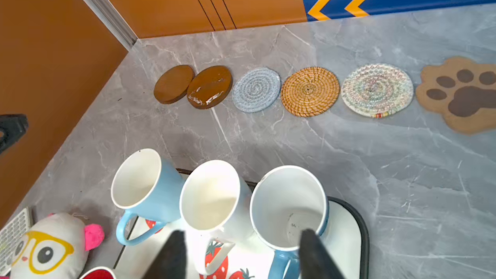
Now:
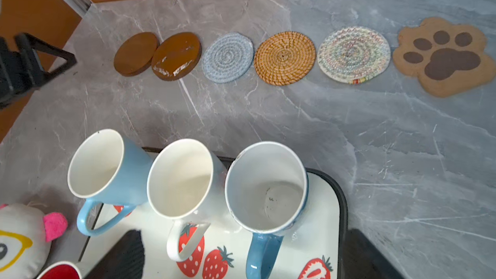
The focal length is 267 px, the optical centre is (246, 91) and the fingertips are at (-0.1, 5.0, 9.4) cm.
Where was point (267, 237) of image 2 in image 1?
[288, 256]
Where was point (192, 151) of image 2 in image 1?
[221, 172]
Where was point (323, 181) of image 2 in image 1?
[346, 210]
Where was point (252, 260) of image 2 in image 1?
[273, 278]
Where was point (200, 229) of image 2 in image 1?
[224, 249]
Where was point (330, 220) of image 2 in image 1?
[352, 250]
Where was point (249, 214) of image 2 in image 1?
[272, 235]
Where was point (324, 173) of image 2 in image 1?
[347, 202]
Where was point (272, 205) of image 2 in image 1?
[294, 231]
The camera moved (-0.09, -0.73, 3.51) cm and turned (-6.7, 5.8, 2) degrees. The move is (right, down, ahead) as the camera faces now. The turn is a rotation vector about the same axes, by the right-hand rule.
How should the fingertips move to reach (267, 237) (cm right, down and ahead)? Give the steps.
Match in image 1: (288, 256)
Lens distortion: small
With the camera's turn undone = (288, 256) rotated by (6.7, -5.8, -2) degrees = (264, 213)
Shift in y = 213 − 237 = -24 px
Pixels from centre = 213 − 91 = 122 px
Depth = (focal length × move down − pixels from centre × move ahead) ÷ shift = (267 × (-0.73) − 122 × 3.51) ÷ (-24) = (-194.91 − 428.22) ÷ (-24) = -623.13 ÷ (-24) = 26.0 cm
Right of the camera ≈ 2.1 cm
Down from the camera ≈ 13.4 cm
From the fingertips = (right, down, depth) − fingertips = (2.1, 13.4, 26.0) − (-0.1, 5.0, 9.4) = (2.2, 8.4, 16.6) cm
Would the fingertips close on that exact spot? no
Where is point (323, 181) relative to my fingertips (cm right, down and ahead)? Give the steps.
Match in image 1: (346, 210)
Lens distortion: small, but non-square pixels can throw off triangulation
Depth ≈ 33.0 cm
Right of the camera ≈ 9.6 cm
Down from the camera ≈ 10.4 cm
From the fingertips = (right, down, depth) − fingertips = (9.6, 10.4, 33.0) − (-0.1, 5.0, 9.4) = (9.7, 5.4, 23.6) cm
Would the fingertips close on that exact spot? no
